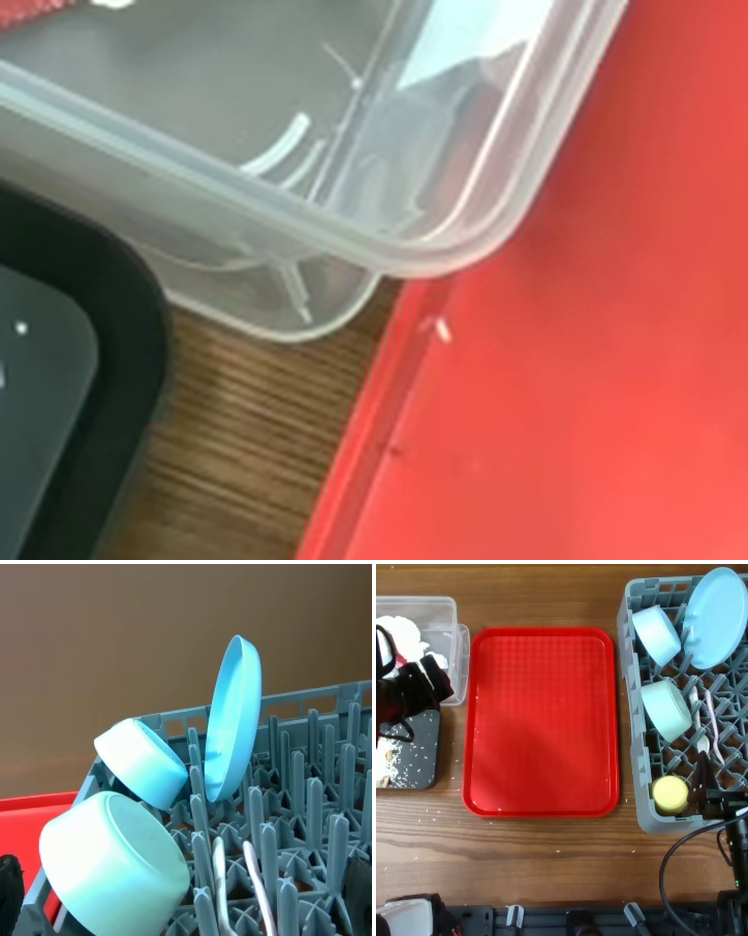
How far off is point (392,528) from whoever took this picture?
28.5 centimetres.

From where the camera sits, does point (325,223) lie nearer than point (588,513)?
Yes.

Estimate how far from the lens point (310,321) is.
27.8 centimetres.

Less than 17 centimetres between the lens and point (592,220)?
No.

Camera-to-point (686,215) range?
31.7 centimetres.

